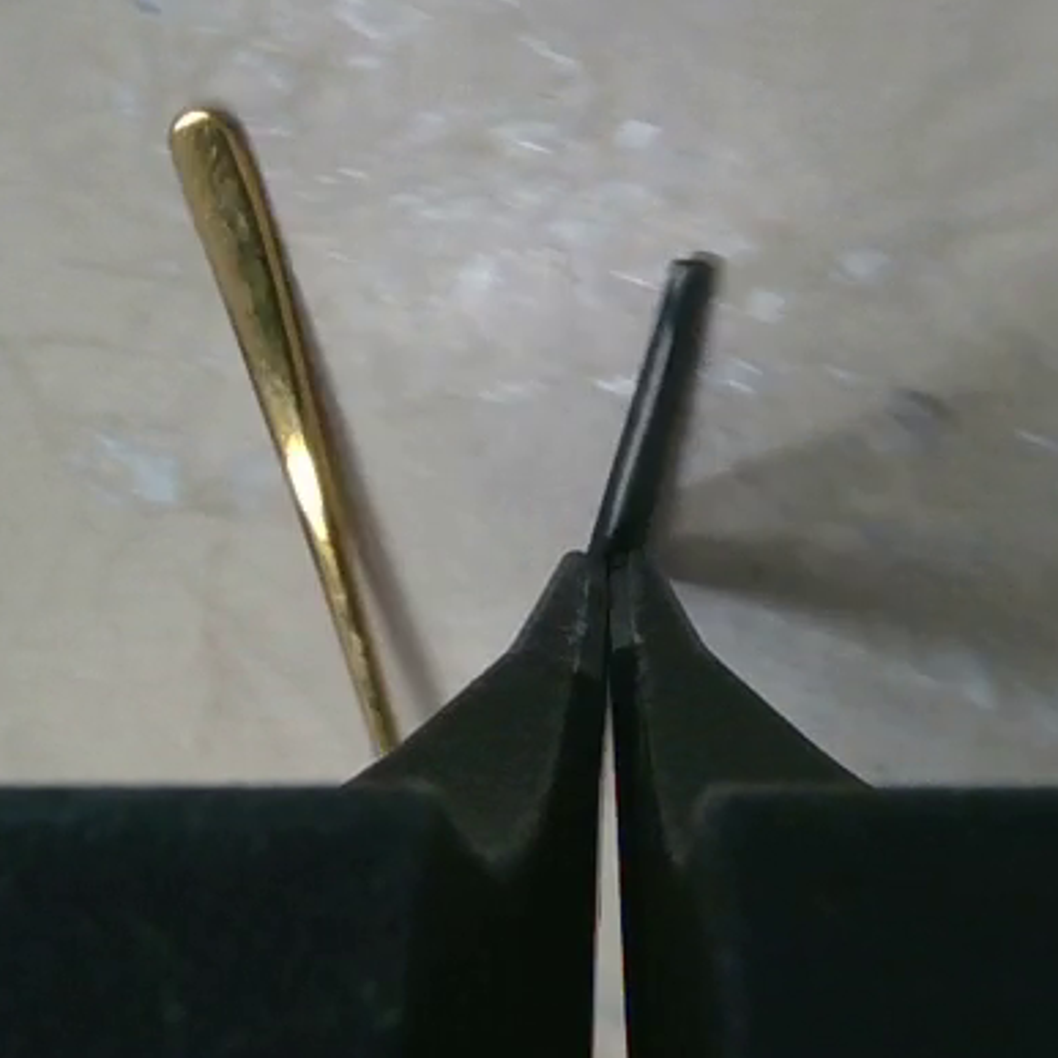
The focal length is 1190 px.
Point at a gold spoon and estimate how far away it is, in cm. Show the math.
Pixel: (217, 168)
Opposite edges: (197, 111), (371, 632)
Apparent size = sqrt((371 - 197)**2 + (632 - 111)**2) = 549 px
Actual size ~ 7.8 cm
Depth = focal length * actual size / apparent size = 1190 * 7.8 / 549 = 16.9 cm
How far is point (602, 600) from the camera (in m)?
0.126
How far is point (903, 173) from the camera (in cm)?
12.7
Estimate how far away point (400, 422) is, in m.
0.163
